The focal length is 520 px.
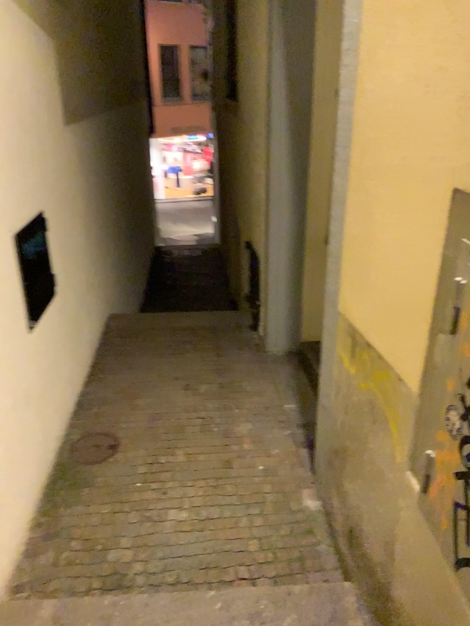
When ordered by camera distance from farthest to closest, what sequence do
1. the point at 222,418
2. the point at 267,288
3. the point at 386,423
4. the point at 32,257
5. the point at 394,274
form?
the point at 267,288
the point at 222,418
the point at 32,257
the point at 386,423
the point at 394,274

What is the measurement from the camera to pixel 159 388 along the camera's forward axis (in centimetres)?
365

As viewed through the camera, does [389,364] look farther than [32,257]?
No

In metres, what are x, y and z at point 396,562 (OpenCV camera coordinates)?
(0.51, 0.80, 1.63)

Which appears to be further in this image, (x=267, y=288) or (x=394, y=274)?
(x=267, y=288)

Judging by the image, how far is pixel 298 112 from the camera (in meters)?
3.49

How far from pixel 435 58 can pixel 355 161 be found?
2.43 feet

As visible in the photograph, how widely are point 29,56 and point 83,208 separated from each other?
1.28m

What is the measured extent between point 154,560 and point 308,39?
307cm

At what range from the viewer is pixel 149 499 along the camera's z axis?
2664 mm

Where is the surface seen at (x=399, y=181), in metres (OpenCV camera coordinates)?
(0.47, -0.36, 1.49)

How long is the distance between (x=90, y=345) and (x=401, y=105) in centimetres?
298

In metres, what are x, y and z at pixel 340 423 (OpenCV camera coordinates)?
(0.46, 0.51, 2.27)

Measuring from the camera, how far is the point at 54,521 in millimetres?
2539

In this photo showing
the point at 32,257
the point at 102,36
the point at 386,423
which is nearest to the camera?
the point at 386,423

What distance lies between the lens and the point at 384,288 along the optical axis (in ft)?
5.45

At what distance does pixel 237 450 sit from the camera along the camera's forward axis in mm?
3020

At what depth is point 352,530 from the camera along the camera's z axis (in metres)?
2.15

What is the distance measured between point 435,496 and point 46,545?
185cm

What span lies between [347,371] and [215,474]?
111 cm

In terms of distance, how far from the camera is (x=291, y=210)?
3.71 m

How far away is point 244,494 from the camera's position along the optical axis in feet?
8.81

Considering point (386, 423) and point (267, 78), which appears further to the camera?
point (267, 78)
